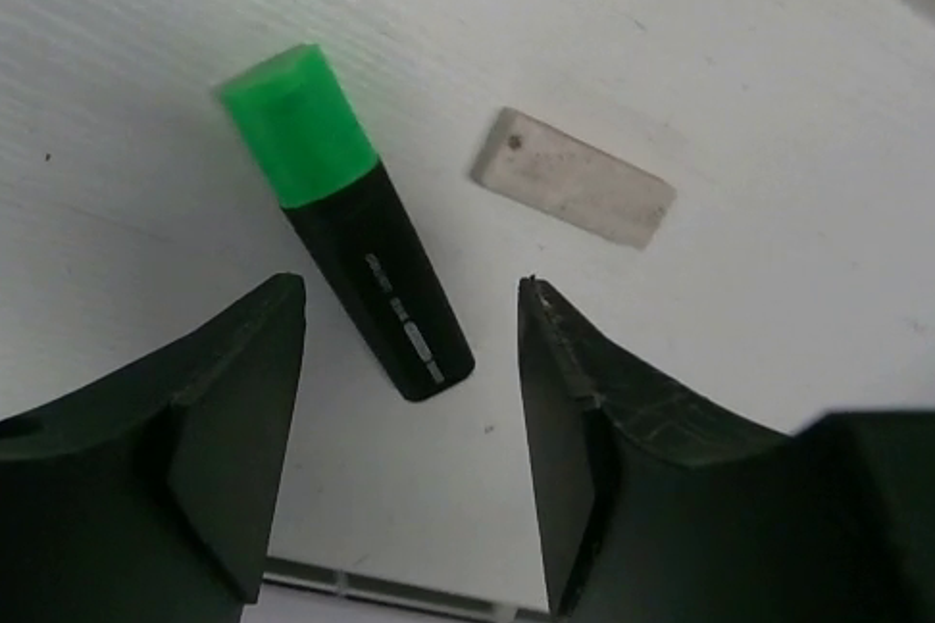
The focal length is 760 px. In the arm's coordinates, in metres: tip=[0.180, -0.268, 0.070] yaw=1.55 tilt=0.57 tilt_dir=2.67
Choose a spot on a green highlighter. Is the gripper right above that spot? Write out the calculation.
Green highlighter: pixel (287, 104)
Going straight down, the gripper lands at: (366, 215)
Error right in the image: about -0.018 m
Error up in the image: about 0.029 m
Image right, in the arm's axes = (cos(yaw), sin(yaw)) = (cos(1.55), sin(1.55)) = (0.021, 1.000)
Image up, in the arm's axes = (-sin(yaw), cos(yaw)) = (-1.000, 0.021)
Move = error right * image right + error up * image up = -0.018 * (0.021, 1.000) + 0.029 * (-1.000, 0.021) = (-0.029, -0.017) m
Target = tip + move = (0.180, -0.268) + (-0.029, -0.017) = (0.151, -0.285) m
Length of the move = sqrt((-0.029)^2 + (-0.017)^2) = 0.034 m
Lined up (within 0.02 m)? 0.034 >= 0.02, so no
